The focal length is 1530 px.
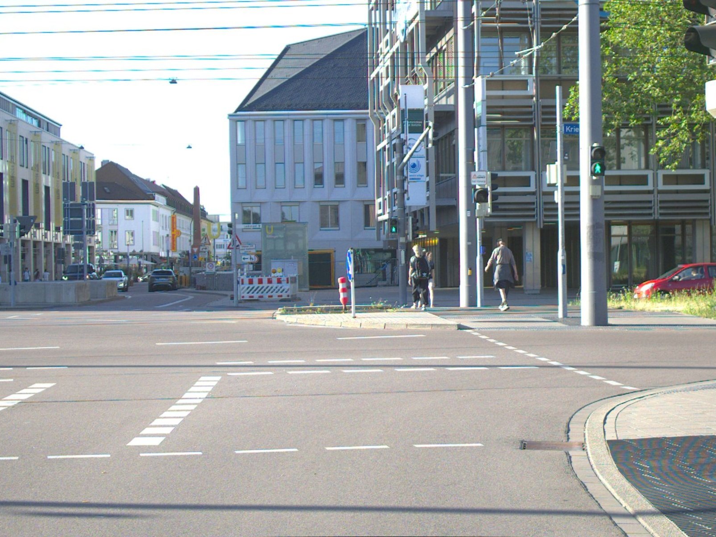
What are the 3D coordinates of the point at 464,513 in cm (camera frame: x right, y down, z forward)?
(63, 144, 903)

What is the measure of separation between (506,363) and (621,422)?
7107 mm

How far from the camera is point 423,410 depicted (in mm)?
14593

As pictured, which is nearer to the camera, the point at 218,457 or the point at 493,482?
the point at 493,482

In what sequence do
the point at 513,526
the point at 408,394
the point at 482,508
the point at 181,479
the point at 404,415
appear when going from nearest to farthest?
1. the point at 513,526
2. the point at 482,508
3. the point at 181,479
4. the point at 404,415
5. the point at 408,394

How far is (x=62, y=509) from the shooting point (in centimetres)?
912

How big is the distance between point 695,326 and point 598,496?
18252mm

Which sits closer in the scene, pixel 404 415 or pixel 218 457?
pixel 218 457

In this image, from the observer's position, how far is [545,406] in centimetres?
1515

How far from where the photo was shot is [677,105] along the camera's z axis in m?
65.4

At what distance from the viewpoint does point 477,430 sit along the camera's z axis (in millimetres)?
12990

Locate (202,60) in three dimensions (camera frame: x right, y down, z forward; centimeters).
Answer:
(-329, -436, 3239)

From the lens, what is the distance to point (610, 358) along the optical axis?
21262 mm

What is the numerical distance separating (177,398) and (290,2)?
1768 centimetres

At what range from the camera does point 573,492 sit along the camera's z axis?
9746 mm

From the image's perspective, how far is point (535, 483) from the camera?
10.2 metres

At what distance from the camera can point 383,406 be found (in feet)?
49.7

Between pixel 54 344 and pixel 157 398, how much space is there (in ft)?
29.6

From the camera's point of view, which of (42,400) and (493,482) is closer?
(493,482)

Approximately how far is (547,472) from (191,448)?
2917 mm

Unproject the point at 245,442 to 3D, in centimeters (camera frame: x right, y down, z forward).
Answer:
(-90, 139, 1233)

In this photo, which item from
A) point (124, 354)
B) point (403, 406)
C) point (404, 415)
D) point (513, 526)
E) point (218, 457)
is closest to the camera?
point (513, 526)

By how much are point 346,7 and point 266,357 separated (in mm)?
13026
